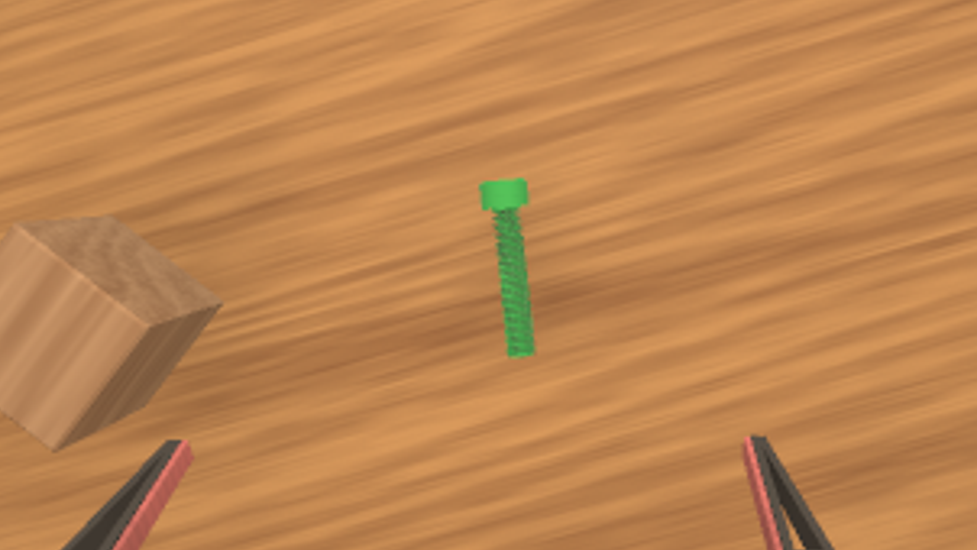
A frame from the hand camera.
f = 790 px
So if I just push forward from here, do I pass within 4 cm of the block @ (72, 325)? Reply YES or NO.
NO.
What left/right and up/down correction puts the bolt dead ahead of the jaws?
Relative to where the gripper currently aims, the bolt lies 0.5 cm right and 0.6 cm up.
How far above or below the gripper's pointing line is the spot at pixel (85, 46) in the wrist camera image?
In the wrist view, the vertical jog that puts the tool tip in line with the spot at pixel (85, 46) is 5.2 cm up.
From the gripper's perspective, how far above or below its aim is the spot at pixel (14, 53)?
In the gripper's frame, the spot at pixel (14, 53)'s up/down displacement from the approach line is 5.1 cm up.
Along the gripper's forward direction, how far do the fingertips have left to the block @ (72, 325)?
The along-axis distance from the fingertips to the block @ (72, 325) works out to 3.4 cm.
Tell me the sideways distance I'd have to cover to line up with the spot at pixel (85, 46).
The TCP must translate sideways to align with the spot at pixel (85, 46), by 10.8 cm left.
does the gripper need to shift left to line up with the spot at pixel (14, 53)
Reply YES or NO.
YES.
